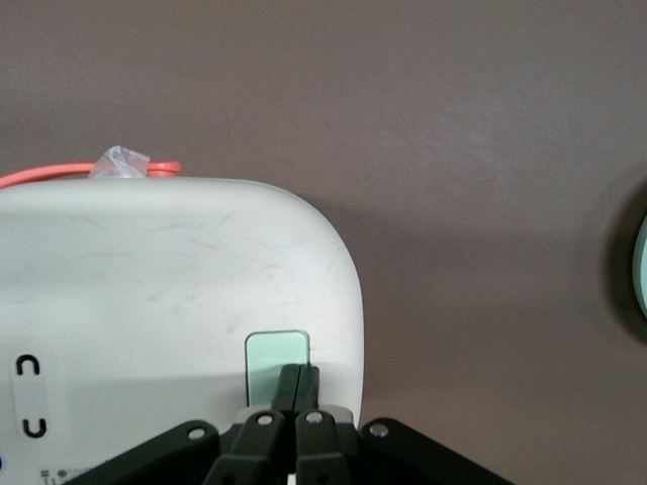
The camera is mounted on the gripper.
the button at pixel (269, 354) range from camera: 156mm
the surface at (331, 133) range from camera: 323mm
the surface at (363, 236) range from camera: 339mm
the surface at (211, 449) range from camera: 101mm
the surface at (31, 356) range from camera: 145mm
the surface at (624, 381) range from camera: 389mm
